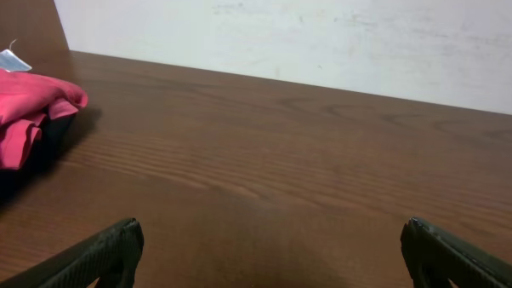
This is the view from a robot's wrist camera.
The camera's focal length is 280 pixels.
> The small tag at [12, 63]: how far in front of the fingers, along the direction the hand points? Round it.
0.28 m
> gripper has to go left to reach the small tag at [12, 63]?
yes
